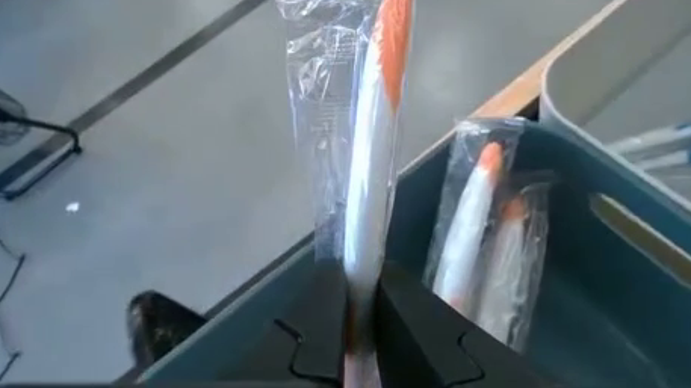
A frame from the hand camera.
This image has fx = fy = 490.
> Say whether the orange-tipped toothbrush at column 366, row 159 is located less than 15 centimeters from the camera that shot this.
yep
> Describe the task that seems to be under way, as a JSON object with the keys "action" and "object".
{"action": "picking up or placing at a bin", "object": "white and orange item in a clear wrapper"}
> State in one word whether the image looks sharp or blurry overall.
Blurry
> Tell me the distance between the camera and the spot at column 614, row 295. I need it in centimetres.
21.2
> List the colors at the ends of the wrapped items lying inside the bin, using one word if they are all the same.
Orange
